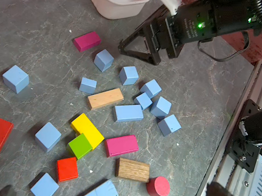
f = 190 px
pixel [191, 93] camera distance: 518 millimetres
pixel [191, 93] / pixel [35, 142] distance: 385 millimetres
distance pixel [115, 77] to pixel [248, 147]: 352 millimetres
